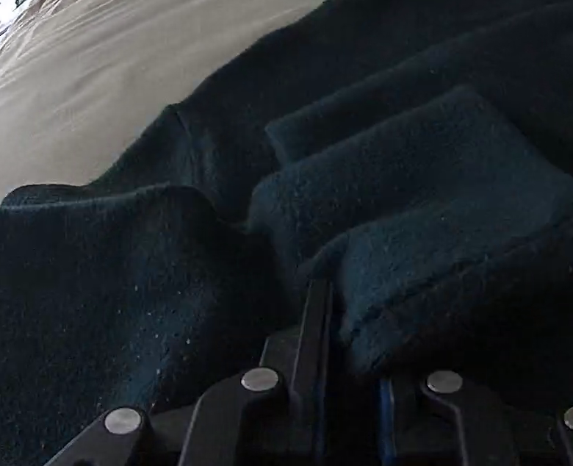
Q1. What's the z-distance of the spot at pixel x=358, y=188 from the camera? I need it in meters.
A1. 0.146

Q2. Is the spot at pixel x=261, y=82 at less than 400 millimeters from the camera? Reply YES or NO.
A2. YES

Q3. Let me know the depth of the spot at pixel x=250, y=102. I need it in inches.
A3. 8.6

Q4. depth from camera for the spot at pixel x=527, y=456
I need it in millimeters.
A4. 63

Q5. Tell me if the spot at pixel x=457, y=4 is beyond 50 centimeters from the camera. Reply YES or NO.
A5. NO

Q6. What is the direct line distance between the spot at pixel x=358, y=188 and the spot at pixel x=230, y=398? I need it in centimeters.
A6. 8.7

